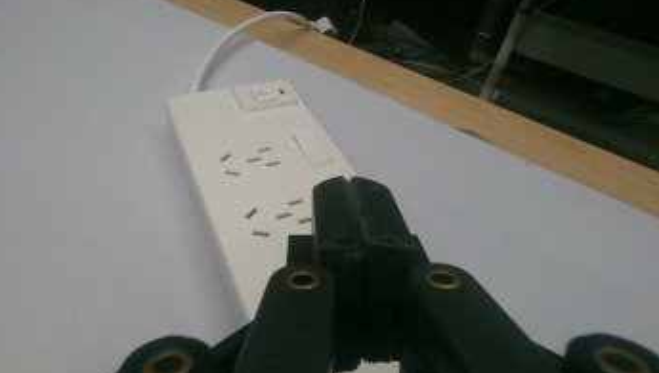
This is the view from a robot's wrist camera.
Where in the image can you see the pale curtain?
This image doesn't seem to have a pale curtain in it.

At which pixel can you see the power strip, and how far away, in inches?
[253, 173], 8.7 inches

